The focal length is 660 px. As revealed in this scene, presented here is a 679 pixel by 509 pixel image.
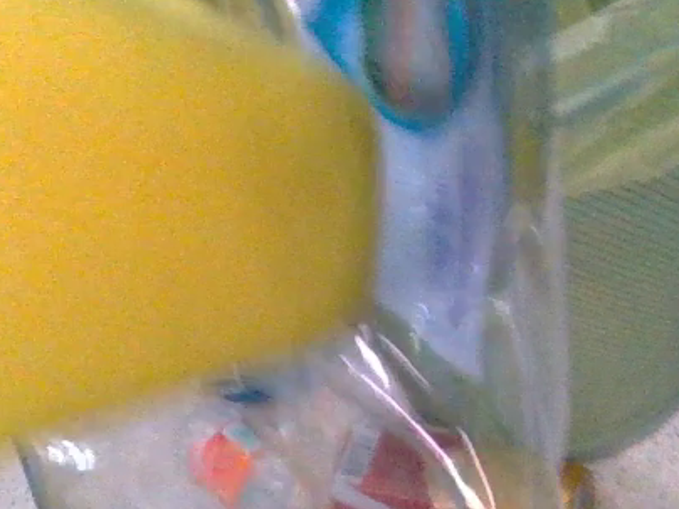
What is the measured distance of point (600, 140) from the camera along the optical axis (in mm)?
196

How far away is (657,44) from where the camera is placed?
17.9cm

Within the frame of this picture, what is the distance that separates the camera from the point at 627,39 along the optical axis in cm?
18.1

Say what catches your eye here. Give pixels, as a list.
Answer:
- clear wall [449, 247]

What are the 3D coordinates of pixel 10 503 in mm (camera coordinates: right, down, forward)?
(-290, 219, 550)

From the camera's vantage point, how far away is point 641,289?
280 mm

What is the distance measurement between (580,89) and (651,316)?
157 millimetres

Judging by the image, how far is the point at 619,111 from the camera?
18.8 cm

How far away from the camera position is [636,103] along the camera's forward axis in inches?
7.45

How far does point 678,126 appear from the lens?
20.9cm

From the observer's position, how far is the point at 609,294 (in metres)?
0.271

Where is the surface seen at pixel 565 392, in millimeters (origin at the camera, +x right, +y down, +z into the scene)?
(110, 67, 318)

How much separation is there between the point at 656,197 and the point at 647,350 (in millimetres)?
103
